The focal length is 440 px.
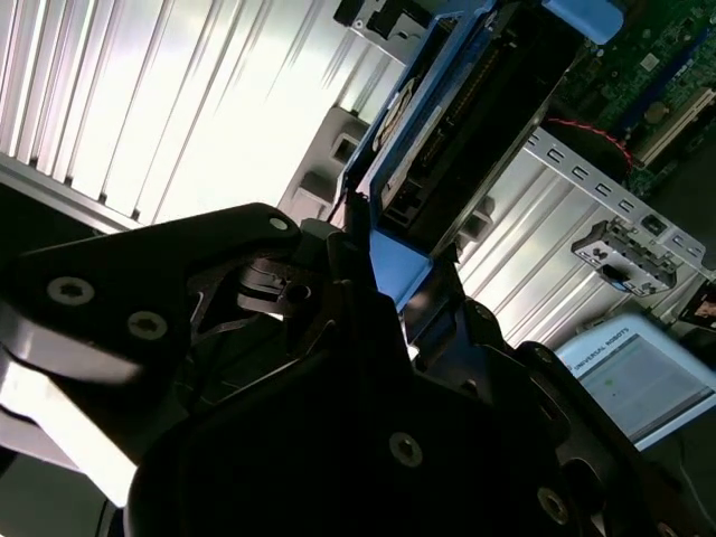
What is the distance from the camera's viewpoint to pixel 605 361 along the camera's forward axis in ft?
1.82

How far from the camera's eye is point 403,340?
0.09 metres

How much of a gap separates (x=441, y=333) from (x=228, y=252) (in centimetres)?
6.4

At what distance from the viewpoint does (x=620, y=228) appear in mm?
366

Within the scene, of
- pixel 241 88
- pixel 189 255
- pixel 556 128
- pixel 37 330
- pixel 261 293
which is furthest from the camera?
pixel 241 88

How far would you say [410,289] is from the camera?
13.4 centimetres

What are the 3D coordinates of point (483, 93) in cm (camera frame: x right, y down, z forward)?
(3.7, -5.0, 12.8)

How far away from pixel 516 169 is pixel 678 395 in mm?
396

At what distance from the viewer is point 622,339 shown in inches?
21.18

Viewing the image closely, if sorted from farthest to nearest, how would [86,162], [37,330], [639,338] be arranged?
[639,338], [86,162], [37,330]

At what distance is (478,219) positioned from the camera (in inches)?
18.23

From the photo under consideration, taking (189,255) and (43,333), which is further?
(189,255)

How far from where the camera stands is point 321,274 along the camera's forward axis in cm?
11.0

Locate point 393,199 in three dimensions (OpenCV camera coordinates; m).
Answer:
(0.011, -0.021, 0.136)

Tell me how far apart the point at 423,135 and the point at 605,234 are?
29.4 centimetres

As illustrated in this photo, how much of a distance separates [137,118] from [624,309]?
59.9 centimetres

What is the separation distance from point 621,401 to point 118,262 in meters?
0.68

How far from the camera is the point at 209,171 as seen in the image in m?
0.48

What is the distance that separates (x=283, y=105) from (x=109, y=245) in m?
0.40

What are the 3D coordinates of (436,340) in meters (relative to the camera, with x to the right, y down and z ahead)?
(0.023, 0.021, 0.126)

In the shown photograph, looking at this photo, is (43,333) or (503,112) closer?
(43,333)

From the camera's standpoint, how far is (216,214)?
0.10 m

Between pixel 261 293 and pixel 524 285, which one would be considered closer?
pixel 261 293
